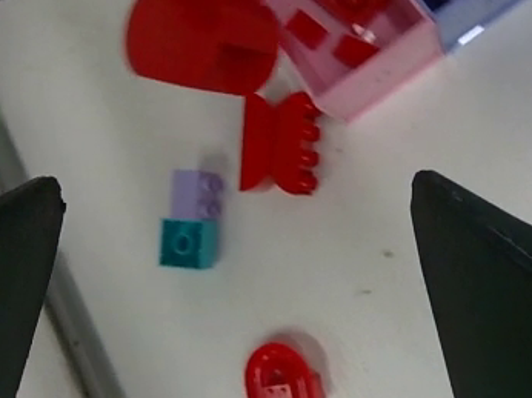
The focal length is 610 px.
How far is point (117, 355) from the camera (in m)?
0.422
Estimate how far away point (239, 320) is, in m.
0.394
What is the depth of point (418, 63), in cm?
35.7
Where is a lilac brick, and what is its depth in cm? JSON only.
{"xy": [197, 189], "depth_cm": 38.7}
